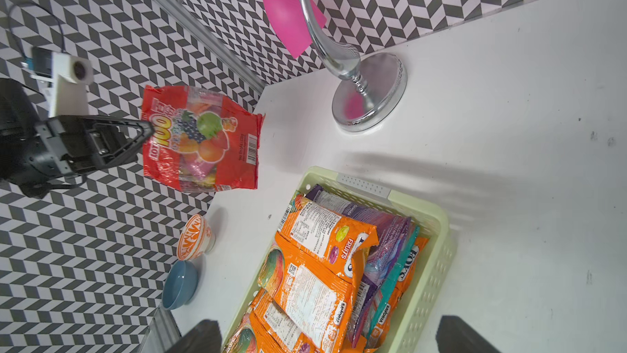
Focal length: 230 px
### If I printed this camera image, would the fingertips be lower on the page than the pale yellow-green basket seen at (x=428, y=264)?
yes

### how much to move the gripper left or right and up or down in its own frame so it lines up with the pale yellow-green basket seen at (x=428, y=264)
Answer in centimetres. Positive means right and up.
[10.2, -5.8]

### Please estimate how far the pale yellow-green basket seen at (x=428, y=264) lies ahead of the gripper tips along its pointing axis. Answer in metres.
0.096

